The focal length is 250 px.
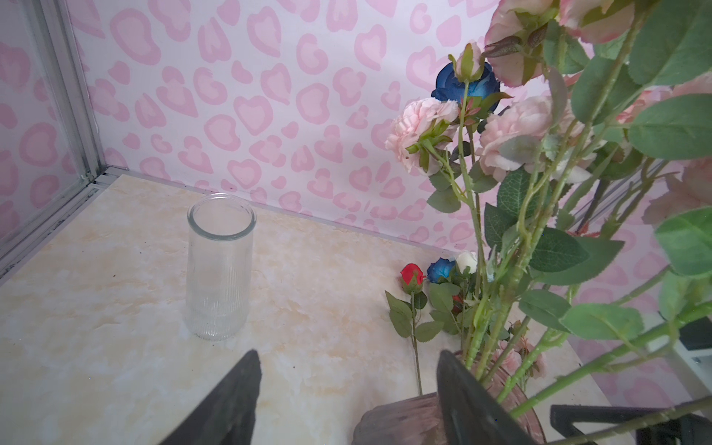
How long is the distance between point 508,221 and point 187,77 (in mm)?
543

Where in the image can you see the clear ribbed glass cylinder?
[220,270]

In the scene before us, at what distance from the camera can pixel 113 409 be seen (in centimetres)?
27.9

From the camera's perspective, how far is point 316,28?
42.1 cm

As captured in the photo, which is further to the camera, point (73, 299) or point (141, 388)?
point (73, 299)

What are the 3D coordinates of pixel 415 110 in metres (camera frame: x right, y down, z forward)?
(0.067, -0.101, 0.241)

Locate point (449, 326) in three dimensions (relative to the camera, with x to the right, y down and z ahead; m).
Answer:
(0.215, 0.204, 0.519)

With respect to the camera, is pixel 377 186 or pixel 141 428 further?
pixel 377 186

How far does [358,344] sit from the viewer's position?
0.439 metres

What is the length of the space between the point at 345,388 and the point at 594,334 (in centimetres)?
32.8

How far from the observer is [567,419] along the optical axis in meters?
0.211

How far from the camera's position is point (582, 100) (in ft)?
0.491

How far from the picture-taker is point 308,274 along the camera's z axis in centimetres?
50.4

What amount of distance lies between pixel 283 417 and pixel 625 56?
0.449 metres

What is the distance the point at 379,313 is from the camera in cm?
50.2

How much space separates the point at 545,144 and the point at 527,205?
0.130 feet

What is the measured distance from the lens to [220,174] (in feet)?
1.865

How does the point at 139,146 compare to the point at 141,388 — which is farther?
the point at 139,146
